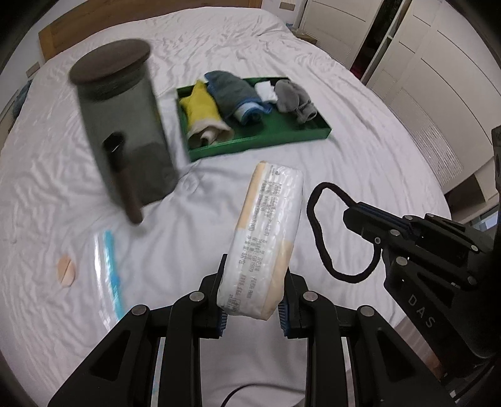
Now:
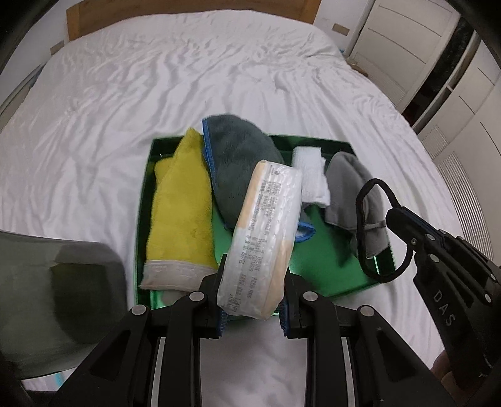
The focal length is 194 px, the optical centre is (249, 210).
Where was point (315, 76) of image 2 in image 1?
[265, 48]
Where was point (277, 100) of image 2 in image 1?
[241, 65]
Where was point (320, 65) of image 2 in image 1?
[269, 39]
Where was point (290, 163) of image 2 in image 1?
[254, 91]
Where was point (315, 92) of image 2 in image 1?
[265, 57]
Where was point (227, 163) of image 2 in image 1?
[222, 88]
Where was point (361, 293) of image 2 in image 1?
[311, 141]
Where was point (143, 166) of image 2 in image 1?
[173, 102]
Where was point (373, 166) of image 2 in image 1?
[309, 89]
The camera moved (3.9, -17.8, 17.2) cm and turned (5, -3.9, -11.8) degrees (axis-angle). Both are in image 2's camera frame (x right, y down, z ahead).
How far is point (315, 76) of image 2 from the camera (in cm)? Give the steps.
Match in image 1: (265, 48)
Lens distortion: too large to triangulate
Depth ≈ 44.1 cm
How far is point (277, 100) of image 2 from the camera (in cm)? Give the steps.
Match in image 1: (241, 65)
Lens distortion: too large to triangulate
Depth ≈ 31.8 cm
